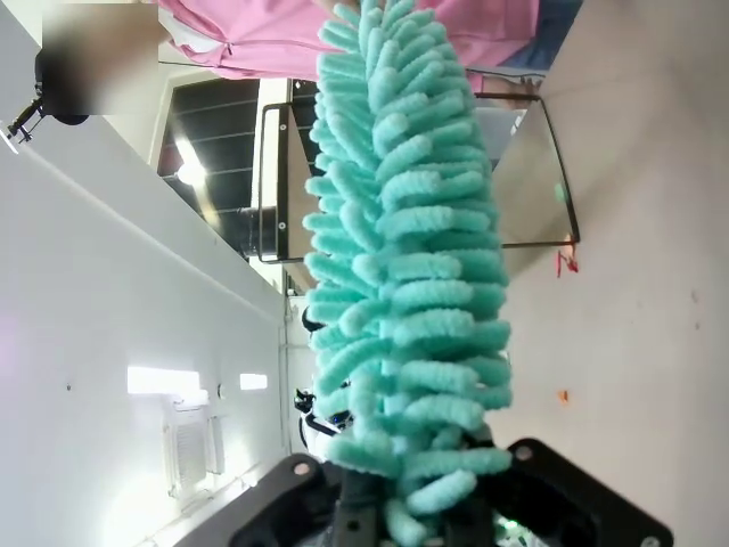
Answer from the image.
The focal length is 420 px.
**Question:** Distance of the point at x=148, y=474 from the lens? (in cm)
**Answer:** 246.3 centimeters

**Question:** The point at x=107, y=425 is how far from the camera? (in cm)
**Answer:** 210.3 centimeters

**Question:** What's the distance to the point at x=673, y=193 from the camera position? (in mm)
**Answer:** 256 millimeters

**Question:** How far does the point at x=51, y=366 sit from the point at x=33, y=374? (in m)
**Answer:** 0.146 meters

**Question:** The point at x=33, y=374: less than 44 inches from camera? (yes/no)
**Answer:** No

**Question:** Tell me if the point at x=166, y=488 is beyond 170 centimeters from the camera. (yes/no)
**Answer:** Yes

